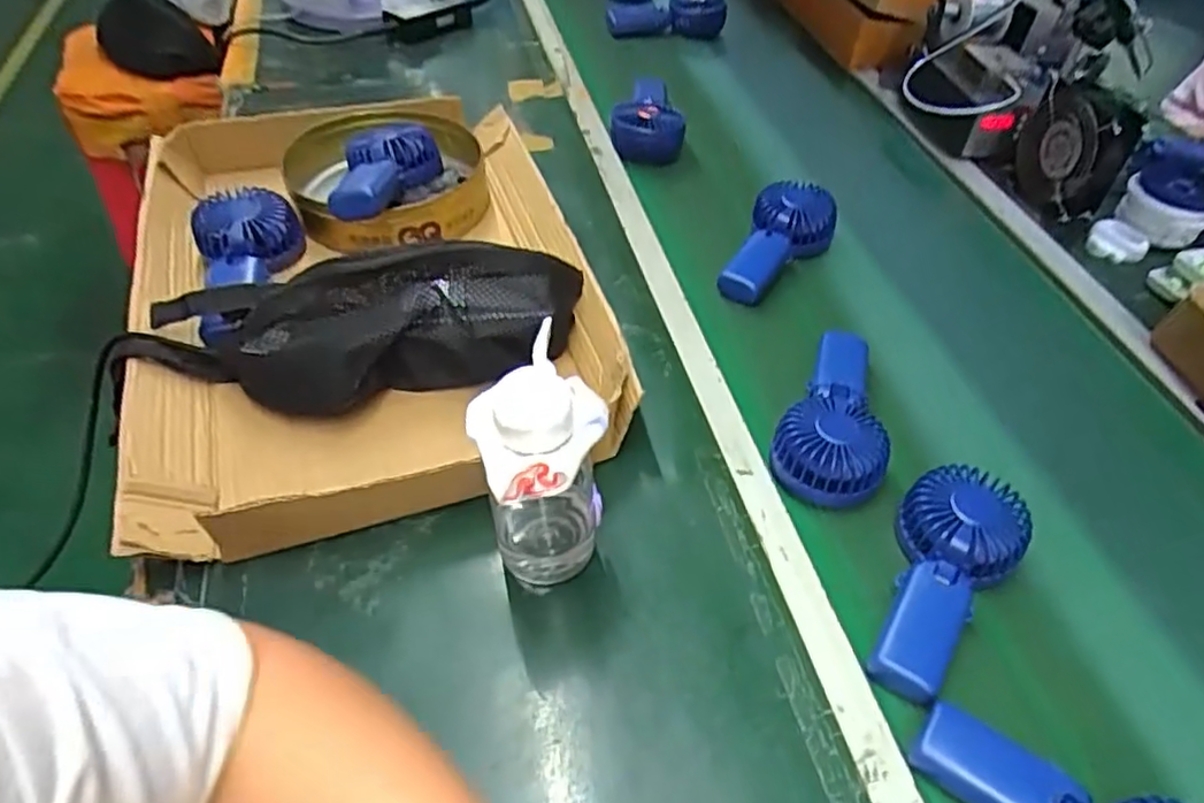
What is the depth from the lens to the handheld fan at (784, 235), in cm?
76.0
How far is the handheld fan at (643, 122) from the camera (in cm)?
90.1
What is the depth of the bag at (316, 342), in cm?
56.4
